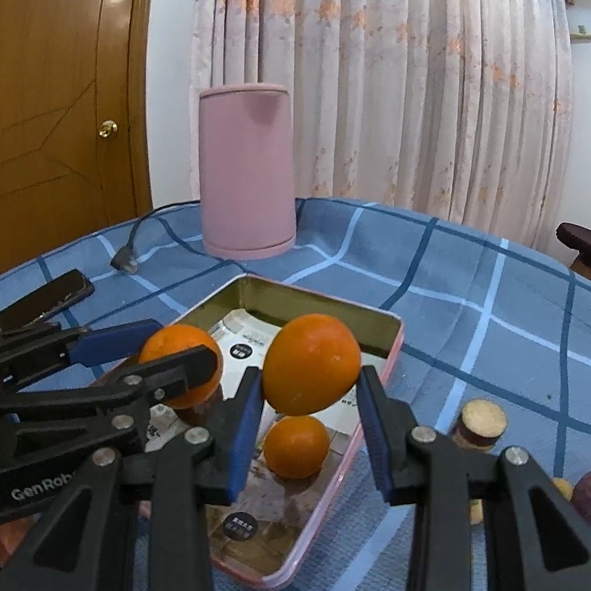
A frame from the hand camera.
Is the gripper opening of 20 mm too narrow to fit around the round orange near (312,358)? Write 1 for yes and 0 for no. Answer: 1
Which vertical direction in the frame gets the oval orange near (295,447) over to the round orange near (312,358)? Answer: Up
